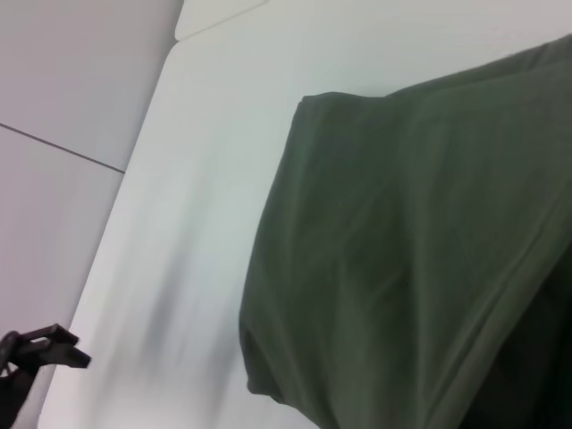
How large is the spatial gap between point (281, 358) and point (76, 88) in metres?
0.552

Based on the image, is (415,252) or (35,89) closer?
(415,252)

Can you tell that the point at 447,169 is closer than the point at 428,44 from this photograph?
Yes

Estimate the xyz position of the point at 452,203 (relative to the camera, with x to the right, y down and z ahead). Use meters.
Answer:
(0.093, -0.007, 0.315)

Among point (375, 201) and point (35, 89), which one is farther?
point (35, 89)

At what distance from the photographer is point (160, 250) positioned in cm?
62.5

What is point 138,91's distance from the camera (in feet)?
2.676

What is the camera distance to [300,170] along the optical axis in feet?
1.450

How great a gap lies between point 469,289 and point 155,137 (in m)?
0.563

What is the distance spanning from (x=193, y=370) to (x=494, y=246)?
1.019 feet

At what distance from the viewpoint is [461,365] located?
0.276 m

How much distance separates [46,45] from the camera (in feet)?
2.405

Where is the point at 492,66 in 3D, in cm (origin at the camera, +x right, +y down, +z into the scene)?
(11.9, -8.8, 32.3)

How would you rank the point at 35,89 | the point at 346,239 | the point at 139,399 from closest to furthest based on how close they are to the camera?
the point at 346,239 < the point at 139,399 < the point at 35,89

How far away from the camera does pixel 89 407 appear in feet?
2.098

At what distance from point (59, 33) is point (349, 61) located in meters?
0.482

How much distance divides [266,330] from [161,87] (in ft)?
1.653

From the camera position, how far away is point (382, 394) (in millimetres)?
309

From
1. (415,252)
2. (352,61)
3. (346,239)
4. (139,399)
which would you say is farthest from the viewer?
(139,399)

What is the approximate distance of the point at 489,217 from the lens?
293 millimetres

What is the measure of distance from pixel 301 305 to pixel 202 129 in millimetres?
320

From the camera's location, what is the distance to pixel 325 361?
354 mm

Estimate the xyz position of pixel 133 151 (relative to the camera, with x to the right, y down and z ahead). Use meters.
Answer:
(-0.234, -0.095, 0.805)
